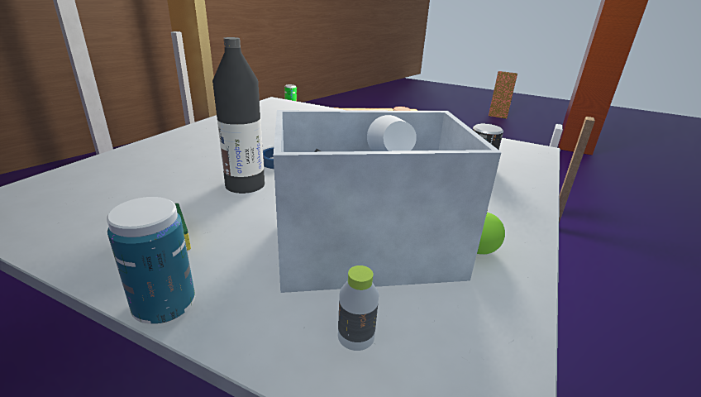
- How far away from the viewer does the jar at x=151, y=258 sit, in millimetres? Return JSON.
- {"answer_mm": 465}
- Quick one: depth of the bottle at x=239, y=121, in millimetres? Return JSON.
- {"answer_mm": 776}
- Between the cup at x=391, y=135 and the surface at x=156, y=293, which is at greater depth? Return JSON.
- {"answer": "cup at x=391, y=135"}
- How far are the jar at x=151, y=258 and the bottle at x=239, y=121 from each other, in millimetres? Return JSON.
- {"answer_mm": 384}
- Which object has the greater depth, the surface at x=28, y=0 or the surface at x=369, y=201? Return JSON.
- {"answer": "surface at x=28, y=0"}
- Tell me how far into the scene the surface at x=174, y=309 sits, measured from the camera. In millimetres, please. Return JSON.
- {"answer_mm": 514}
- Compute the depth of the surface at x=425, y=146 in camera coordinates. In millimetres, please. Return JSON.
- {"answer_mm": 712}
